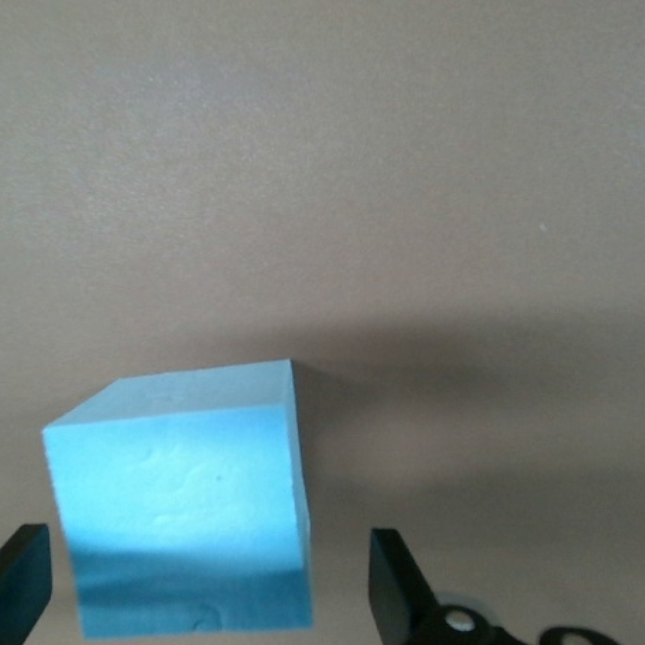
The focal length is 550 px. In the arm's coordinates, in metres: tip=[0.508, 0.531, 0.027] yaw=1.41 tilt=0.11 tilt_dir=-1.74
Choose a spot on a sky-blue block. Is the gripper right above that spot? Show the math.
Sky-blue block: at (178, 496)
Spot straight below the gripper: (214, 539)
Offset right in the image ≈ -0.003 m
Offset up in the image ≈ 0.027 m
Image right, in the arm's axes = (cos(yaw), sin(yaw)) = (cos(1.41), sin(1.41)) = (0.160, 0.987)
Image up, in the arm's axes = (-sin(yaw), cos(yaw)) = (-0.987, 0.160)
Move = offset right × image right + offset up × image up = -0.003 × (0.160, 0.987) + 0.027 × (-0.987, 0.160) = (-0.027, 0.001) m
Target = tip + move = (0.508, 0.531) + (-0.027, 0.001) = (0.481, 0.532) m
Distance to move = √((-0.027)² + 0.001²) = 0.027 m
Lined up (within 0.02 m)? 0.027 ≥ 0.02, so no
